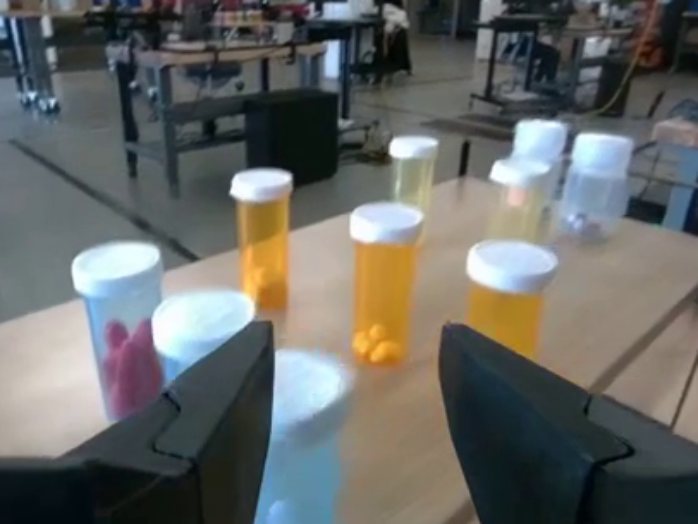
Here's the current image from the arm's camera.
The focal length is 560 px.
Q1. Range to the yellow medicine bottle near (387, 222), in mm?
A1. 206 millimeters

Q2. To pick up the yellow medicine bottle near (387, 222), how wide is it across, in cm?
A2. 2.2 centimeters

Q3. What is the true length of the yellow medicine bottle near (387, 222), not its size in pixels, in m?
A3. 0.065 meters

